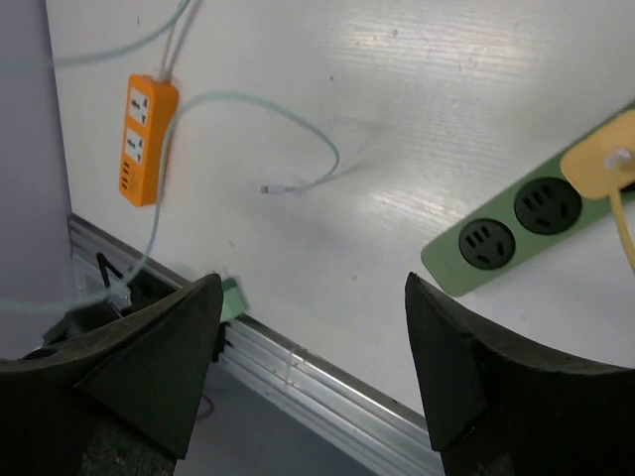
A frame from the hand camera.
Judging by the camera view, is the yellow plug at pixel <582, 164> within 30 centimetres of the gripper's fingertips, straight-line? yes
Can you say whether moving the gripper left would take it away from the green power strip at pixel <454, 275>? yes
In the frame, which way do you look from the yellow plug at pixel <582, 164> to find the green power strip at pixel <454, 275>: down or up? down
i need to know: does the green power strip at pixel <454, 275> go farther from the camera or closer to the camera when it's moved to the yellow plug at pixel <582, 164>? closer
